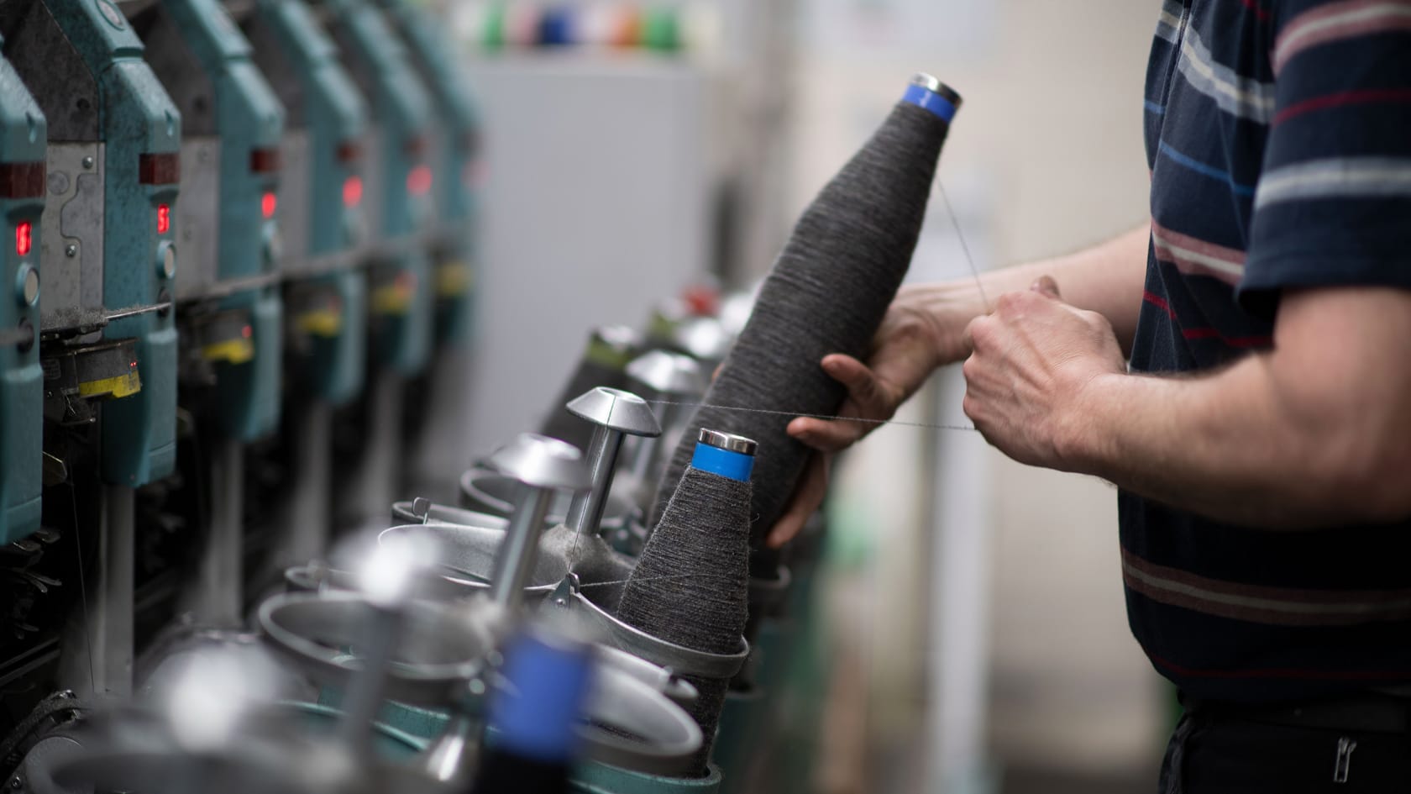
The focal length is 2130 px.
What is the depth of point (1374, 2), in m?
0.799
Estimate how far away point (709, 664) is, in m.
0.882
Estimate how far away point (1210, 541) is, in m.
0.906
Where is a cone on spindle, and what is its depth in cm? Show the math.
Location: (823, 296)
Endpoints: (649, 524), (941, 84)
Size in pixels = √((941 − 649)² + (524 − 84)²) = 528 px
Real size ≈ 26.0 cm
Distance from the camera = focal length × real size / size in pixels = 2130 × 26.0 / 528 = 104.9 cm
